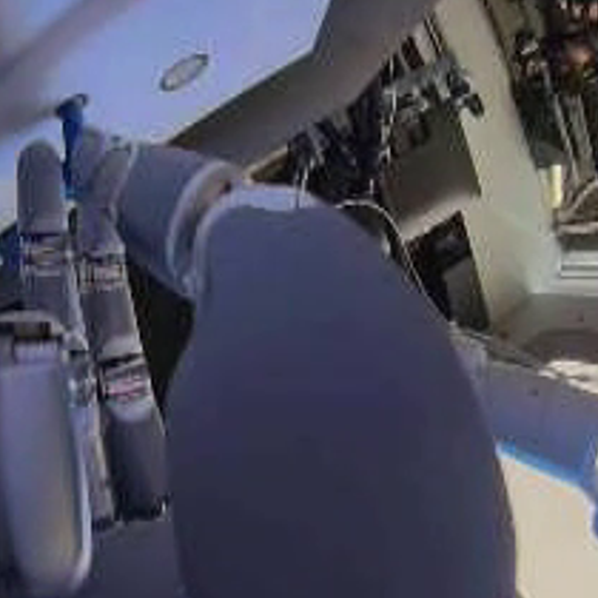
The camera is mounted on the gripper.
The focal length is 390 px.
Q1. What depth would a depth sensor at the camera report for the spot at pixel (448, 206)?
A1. That's 1597 millimeters.

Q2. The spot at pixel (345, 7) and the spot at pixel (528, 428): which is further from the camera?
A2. the spot at pixel (528, 428)

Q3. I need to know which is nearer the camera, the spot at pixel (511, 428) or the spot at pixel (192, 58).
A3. It looks like the spot at pixel (192, 58) is nearer.

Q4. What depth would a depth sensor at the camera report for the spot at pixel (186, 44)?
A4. Estimated at 132 millimeters.

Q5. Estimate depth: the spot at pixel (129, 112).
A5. It's about 149 millimeters away.

